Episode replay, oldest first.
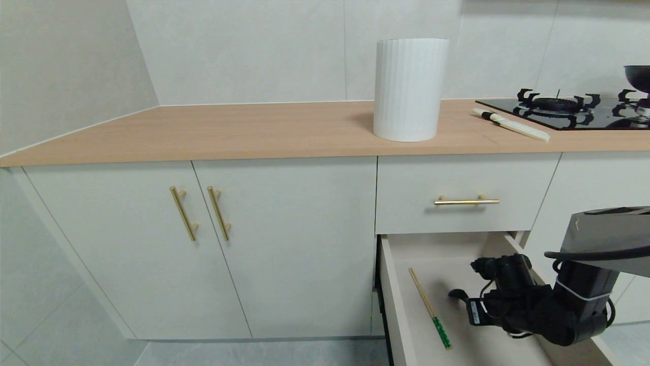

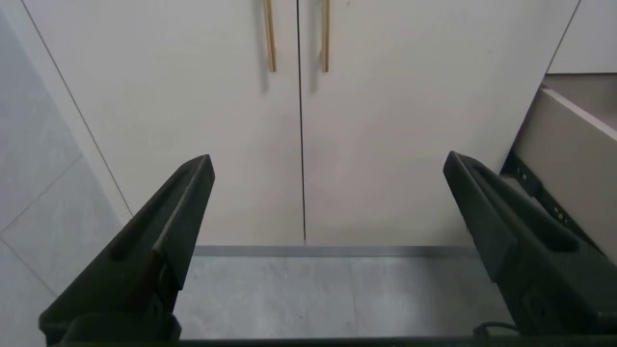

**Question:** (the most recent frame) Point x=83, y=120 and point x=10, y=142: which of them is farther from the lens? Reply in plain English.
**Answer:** Point x=83, y=120 is the farther one.

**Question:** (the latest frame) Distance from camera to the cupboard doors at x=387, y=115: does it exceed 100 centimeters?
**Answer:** no

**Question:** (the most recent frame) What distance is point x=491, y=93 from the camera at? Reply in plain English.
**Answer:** Maybe 52.8 centimeters.

